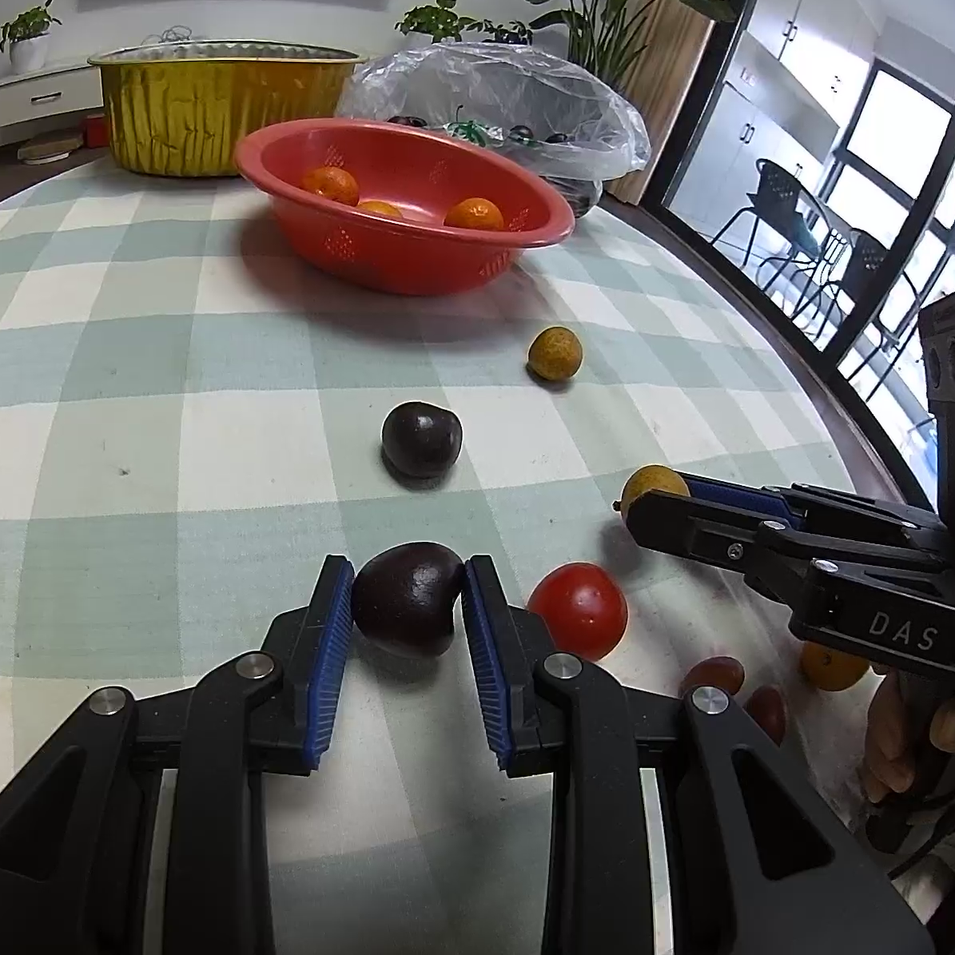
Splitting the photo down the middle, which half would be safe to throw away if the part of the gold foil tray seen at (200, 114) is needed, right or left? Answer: right
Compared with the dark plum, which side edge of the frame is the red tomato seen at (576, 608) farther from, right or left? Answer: left
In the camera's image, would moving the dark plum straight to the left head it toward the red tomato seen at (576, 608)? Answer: no
